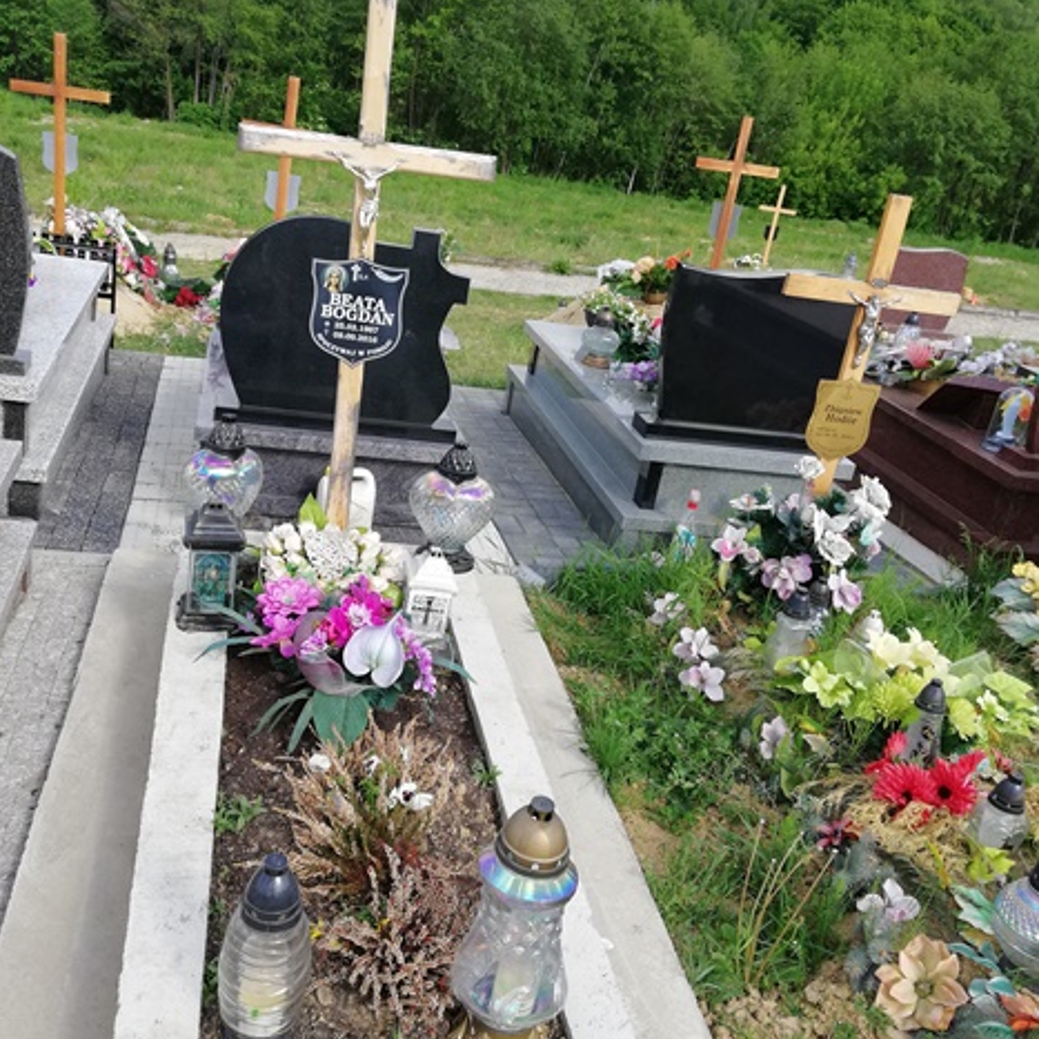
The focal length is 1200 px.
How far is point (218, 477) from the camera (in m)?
2.947
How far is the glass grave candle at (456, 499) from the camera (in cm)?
319.5
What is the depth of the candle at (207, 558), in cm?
272.7
